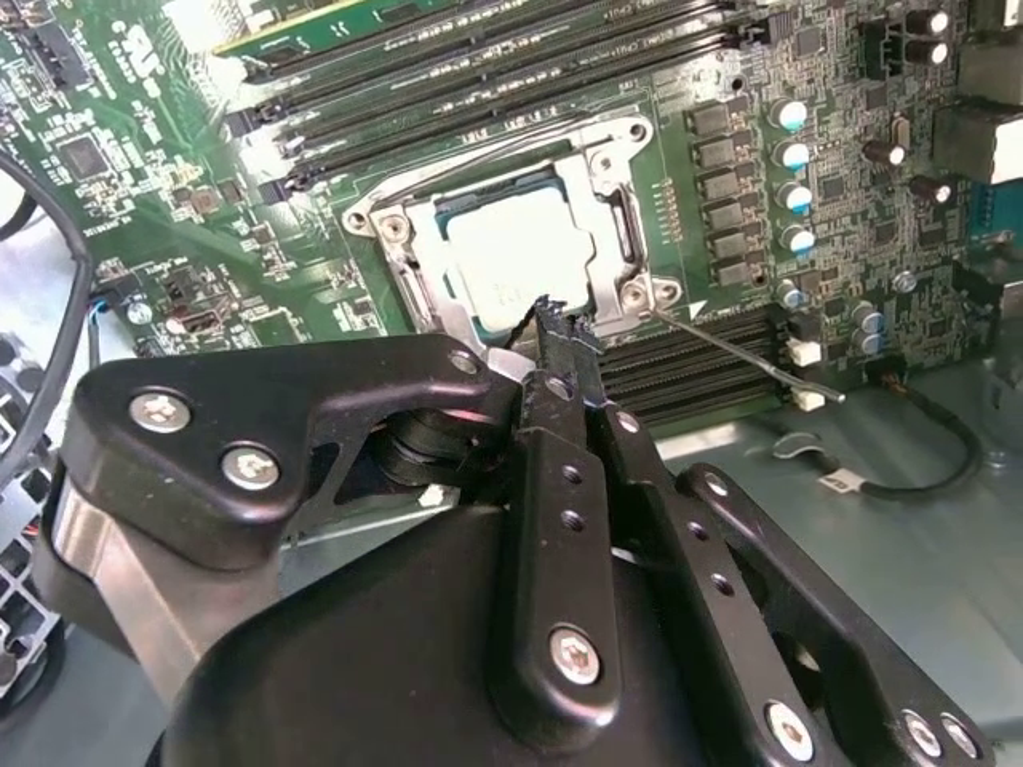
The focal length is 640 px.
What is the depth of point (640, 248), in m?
0.21
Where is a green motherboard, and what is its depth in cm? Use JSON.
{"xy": [282, 171], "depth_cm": 19.4}
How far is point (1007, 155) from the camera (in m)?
0.17
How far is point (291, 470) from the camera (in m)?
0.07
